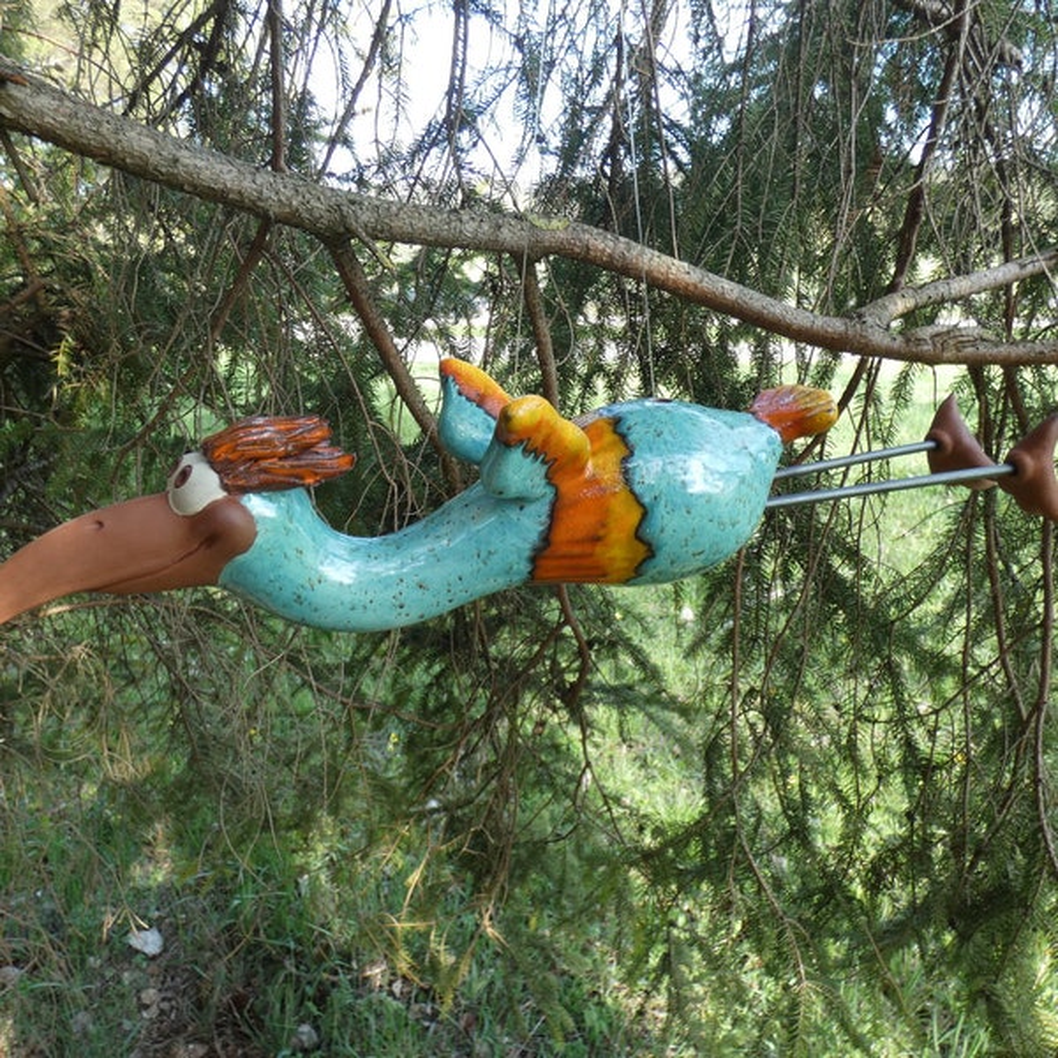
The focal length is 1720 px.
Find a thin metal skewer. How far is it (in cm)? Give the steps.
Pixel: (889, 484)
Edges: (764, 505), (1014, 468)
Apparent size = sqrt((1014 - 764)**2 + (505 - 468)**2) = 253 px
Actual size ~ 13.0 cm
Distance = focal length * actual size / apparent size = 1720 * 13.0 / 253 = 88.4 cm
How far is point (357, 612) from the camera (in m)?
0.751
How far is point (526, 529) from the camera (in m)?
0.769
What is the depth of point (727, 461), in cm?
79.7
